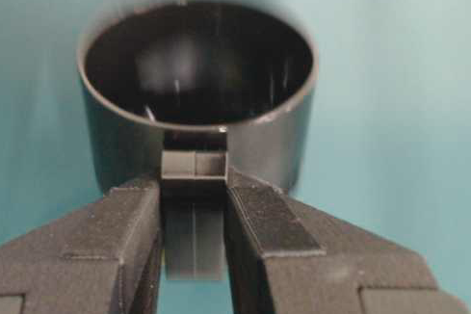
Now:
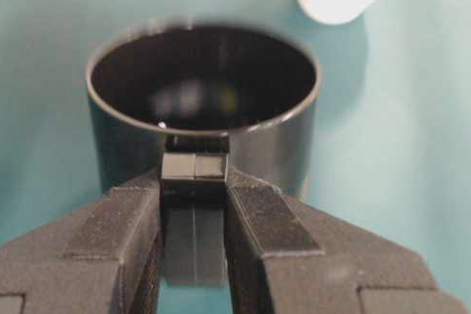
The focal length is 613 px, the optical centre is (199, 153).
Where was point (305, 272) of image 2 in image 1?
on the gripper
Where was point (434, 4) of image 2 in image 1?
out of view
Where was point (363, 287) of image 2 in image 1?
on the gripper
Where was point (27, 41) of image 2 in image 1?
out of view
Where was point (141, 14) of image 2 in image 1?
out of view
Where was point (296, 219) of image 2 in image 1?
on the gripper
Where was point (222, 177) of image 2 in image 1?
moved
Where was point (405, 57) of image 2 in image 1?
out of view
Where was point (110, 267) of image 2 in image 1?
on the gripper
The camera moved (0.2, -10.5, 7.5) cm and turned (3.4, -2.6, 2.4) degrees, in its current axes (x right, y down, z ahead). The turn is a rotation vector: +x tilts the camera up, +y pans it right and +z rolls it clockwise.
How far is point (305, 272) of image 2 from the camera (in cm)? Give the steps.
Match in image 1: it moves with the camera, so can't triangulate
Depth by eye ~ 9.1 cm
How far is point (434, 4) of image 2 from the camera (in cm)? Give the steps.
Match in image 1: out of view, so can't triangulate
Depth by eye ~ 28.2 cm
